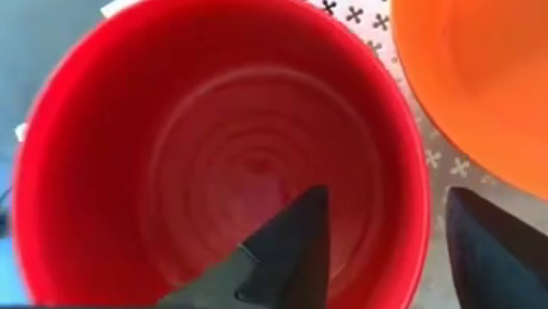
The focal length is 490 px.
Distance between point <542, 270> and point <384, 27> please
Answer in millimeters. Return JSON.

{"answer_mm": 139}

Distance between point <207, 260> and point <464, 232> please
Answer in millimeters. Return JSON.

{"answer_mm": 109}

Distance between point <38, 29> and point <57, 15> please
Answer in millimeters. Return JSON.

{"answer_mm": 23}

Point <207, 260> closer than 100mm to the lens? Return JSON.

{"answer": false}

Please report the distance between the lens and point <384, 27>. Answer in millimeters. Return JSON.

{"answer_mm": 186}

